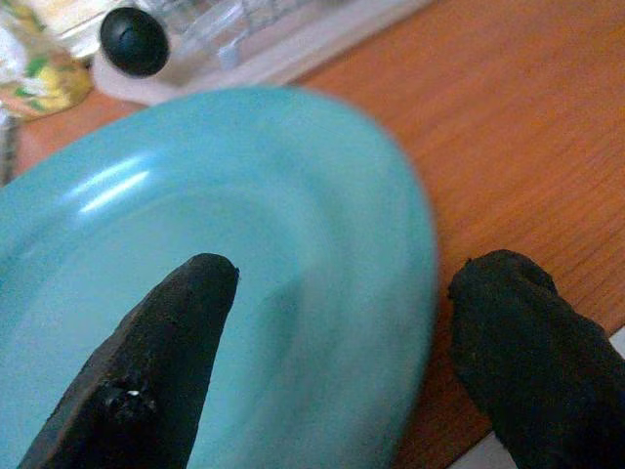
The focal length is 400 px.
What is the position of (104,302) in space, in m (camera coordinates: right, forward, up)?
(-0.088, 0.167, -0.031)

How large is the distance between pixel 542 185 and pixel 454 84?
8.7cm

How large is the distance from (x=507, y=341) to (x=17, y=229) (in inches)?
8.83

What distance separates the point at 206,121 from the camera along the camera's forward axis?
0.199m

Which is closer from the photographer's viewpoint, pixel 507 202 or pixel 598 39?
pixel 507 202

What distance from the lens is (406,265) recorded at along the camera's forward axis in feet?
0.376

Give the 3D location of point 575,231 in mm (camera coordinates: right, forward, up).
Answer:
(94, 139, 0)

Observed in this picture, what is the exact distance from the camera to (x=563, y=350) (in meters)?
0.065

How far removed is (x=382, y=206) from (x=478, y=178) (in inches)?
2.37

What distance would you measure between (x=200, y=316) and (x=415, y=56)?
0.227 meters

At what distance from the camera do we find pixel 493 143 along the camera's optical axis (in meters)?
0.177

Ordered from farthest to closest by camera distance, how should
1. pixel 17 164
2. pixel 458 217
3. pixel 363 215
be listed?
pixel 17 164
pixel 458 217
pixel 363 215

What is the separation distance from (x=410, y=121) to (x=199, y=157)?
0.110 meters

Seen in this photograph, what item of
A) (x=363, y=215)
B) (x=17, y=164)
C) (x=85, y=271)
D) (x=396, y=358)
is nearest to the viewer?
(x=396, y=358)

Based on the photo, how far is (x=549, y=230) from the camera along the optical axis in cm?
14.1

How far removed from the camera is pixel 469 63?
0.736 ft

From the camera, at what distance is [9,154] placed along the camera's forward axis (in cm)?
33.3

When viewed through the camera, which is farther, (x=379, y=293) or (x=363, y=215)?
(x=363, y=215)

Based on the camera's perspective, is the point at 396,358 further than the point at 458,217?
No

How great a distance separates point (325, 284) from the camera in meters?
0.130

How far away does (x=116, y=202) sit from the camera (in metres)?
0.206

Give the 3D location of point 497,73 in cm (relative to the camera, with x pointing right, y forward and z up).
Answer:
(10.0, 21.0, 8.4)
